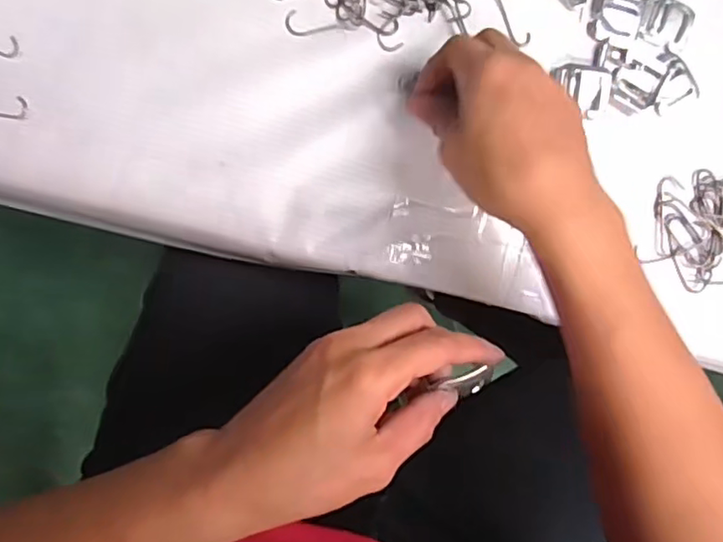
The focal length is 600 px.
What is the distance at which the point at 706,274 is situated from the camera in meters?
0.364

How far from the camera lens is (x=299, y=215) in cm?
34.3

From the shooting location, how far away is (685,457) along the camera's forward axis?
0.242 metres

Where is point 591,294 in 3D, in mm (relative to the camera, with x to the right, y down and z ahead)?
(95, 9, 243)

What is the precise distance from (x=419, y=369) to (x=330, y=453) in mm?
51

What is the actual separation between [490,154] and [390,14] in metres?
0.136

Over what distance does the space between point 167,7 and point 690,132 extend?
32.3 cm

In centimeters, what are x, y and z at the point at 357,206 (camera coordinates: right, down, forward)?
(-0.2, -3.8, 34.7)

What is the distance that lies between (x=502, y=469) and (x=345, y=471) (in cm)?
21.4

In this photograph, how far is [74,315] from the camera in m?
1.092

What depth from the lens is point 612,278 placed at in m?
0.244

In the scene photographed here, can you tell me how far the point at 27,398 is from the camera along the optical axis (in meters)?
1.082

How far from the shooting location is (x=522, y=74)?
0.266 meters

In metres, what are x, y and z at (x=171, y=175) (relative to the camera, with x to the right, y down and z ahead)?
(-0.103, -0.053, 0.328)

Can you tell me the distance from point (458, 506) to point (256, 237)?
23.0cm

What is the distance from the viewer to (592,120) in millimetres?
354

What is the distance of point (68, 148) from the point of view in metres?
0.332

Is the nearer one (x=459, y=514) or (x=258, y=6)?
(x=258, y=6)

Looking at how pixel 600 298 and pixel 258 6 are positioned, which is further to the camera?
pixel 258 6

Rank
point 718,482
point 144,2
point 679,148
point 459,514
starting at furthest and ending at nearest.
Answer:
point 459,514
point 679,148
point 144,2
point 718,482

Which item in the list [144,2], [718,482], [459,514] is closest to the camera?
[718,482]

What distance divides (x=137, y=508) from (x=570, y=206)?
21.3 centimetres

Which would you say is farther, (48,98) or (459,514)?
(459,514)
